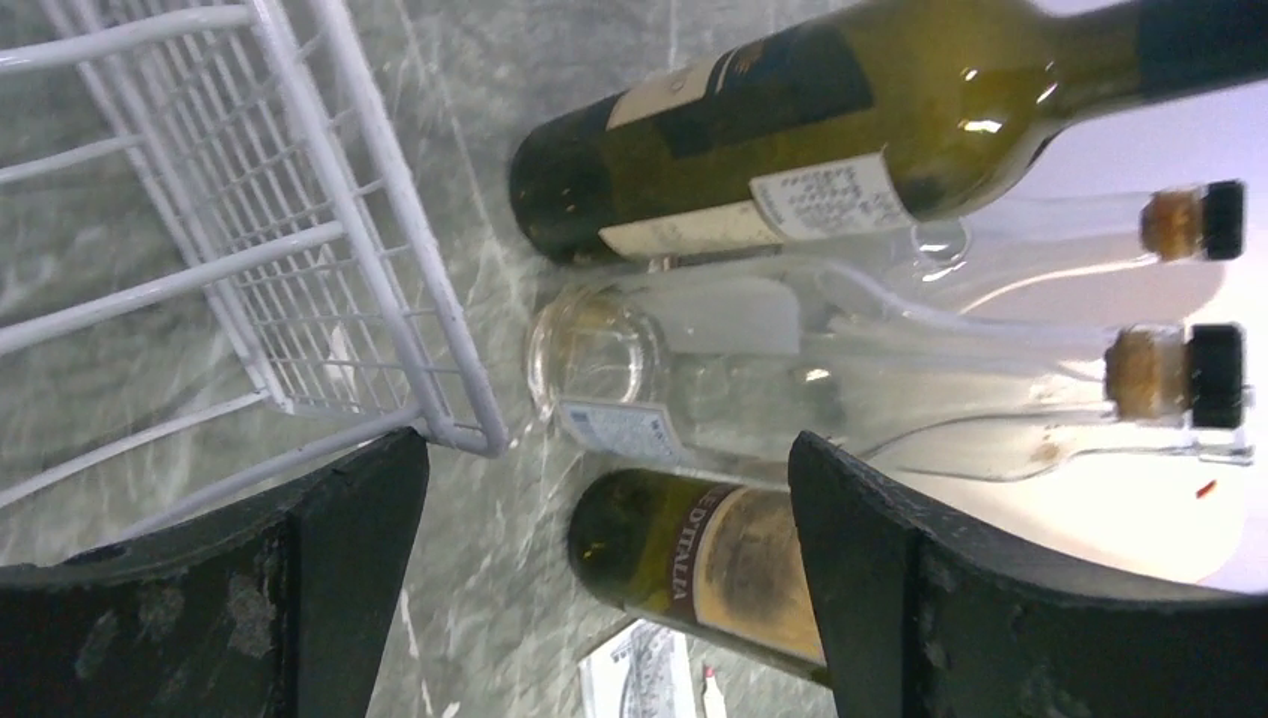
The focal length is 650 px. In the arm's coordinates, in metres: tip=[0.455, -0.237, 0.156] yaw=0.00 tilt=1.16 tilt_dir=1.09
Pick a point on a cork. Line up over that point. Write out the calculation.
Cork: pixel (1173, 210)
Spot straight below the gripper: (344, 422)
Error right in the picture ≈ 0.196 m
Error up in the picture ≈ 0.080 m
Picture right, in the arm's axes = (cos(yaw), sin(yaw)) = (cos(0.00), sin(0.00)) = (1.000, 0.000)
Picture up, in the arm's axes = (-sin(yaw), cos(yaw)) = (0.000, 1.000)
Move = error right * picture right + error up * picture up = 0.196 * (1.000, 0.000) + 0.080 * (0.000, 1.000) = (0.196, 0.080) m
Goal = tip + move = (0.455, -0.237) + (0.196, 0.080) = (0.651, -0.157) m
Length of the move = sqrt(0.196^2 + 0.080^2) = 0.212 m
Lined up to begin with (within 0.02 m)? 0.212 >= 0.02, so no
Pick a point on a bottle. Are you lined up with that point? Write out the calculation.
Bottle: pixel (684, 549)
Spot straight below the gripper: (344, 422)
Error right in the picture ≈ 0.115 m
Error up in the picture ≈ -0.054 m
Picture right, in the arm's axes = (cos(yaw), sin(yaw)) = (cos(0.00), sin(0.00)) = (1.000, 0.000)
Picture up, in the arm's axes = (-sin(yaw), cos(yaw)) = (0.000, 1.000)
Move = error right * picture right + error up * picture up = 0.115 * (1.000, 0.000) + (-0.054) * (0.000, 1.000) = (0.115, -0.054) m
Goal = tip + move = (0.455, -0.237) + (0.115, -0.054) = (0.570, -0.291) m
Length of the move = sqrt(0.115^2 + (-0.054)^2) = 0.127 m
Lined up (within 0.02 m)? 0.127 >= 0.02, so no
